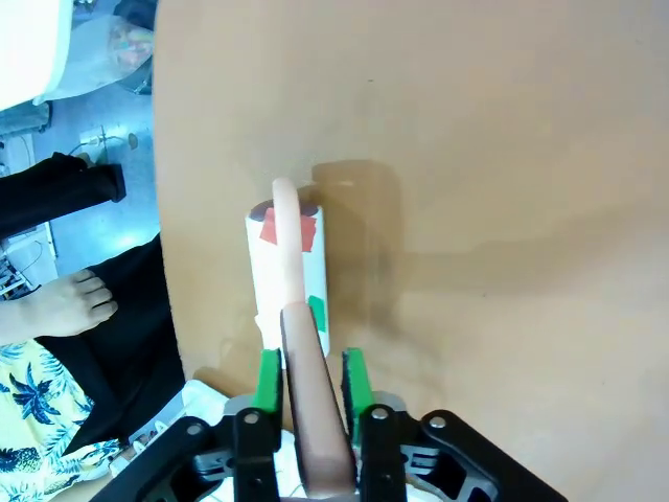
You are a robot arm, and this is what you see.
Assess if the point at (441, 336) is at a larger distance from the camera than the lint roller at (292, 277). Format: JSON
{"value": true}
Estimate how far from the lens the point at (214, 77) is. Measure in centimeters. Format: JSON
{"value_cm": 23.7}
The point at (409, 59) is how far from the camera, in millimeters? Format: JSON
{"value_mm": 176}
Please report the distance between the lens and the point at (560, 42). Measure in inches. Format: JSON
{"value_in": 5.3}
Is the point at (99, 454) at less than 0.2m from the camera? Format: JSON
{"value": false}
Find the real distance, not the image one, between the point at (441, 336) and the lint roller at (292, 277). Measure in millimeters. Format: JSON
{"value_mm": 112}
